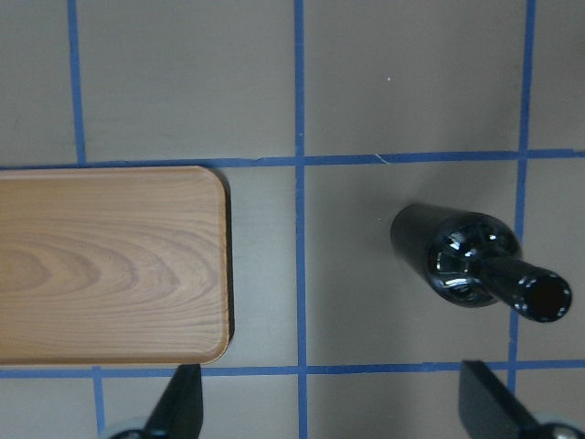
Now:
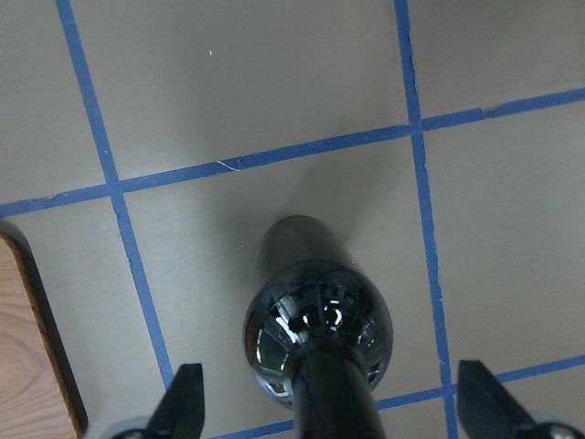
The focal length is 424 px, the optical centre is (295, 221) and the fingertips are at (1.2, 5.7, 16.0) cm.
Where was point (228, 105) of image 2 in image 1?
[391, 117]
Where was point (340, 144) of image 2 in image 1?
[465, 157]
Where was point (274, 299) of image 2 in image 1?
[446, 235]
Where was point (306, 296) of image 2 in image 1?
[471, 231]
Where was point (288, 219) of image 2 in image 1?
[418, 204]
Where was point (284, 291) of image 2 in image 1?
[453, 230]
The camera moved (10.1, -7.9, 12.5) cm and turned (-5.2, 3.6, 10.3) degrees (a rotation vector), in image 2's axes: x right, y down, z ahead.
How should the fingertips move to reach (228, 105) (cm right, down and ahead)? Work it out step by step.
In image 1: (391, 117)
Lens distortion: small
Without the rotation = (391, 117) rotated by (5.2, -3.6, -10.3) degrees = (342, 63)
Shift in x = 342 - 228 = 114 px
Pixels from centre = 342 - 295 = 47 px
Depth = (focal length · move right - pixels from centre · move ahead) / shift = (424 · 10.1 - 47 · 12.5) / 114 = (4282.4 - 587.5) / 114 = 3694.9 / 114 = 32.4 cm
Right of the camera = (x - centre x) · depth / focal length = (228 - 295) · 32.4 / 424 = -5.1 cm
Down from the camera = (y - centre y) · depth / focal length = (105 - 221) · 32.4 / 424 = -8.9 cm
Offset = (right, down, depth) - fingertips = (-5.1, -8.9, 32.4) - (1.2, 5.7, 16.0) = (-6.3, -14.6, 16.4) cm
Is that point where the fingertips would close? no
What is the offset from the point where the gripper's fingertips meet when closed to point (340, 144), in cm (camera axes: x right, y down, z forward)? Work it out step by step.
In image 1: (465, 157)
Lens distortion: small
Without the rotation = (465, 157) rotated by (5.2, -3.6, -10.3) degrees = (421, 92)
Shift in x = 421 - 340 = 81 px
Pixels from centre = 421 - 295 = 126 px
Depth = (focal length · move right - pixels from centre · move ahead) / shift = (424 · 10.1 - 126 · 12.5) / 81 = (4282.4 - 1575) / 81 = 2707.4 / 81 = 33.4 cm
Right of the camera = (x - centre x) · depth / focal length = (340 - 295) · 33.4 / 424 = 3.5 cm
Down from the camera = (y - centre y) · depth / focal length = (144 - 221) · 33.4 / 424 = -6.1 cm
Offset = (right, down, depth) - fingertips = (3.5, -6.1, 33.4) - (1.2, 5.7, 16.0) = (2.3, -11.8, 17.4) cm
Is that point where the fingertips would close? no
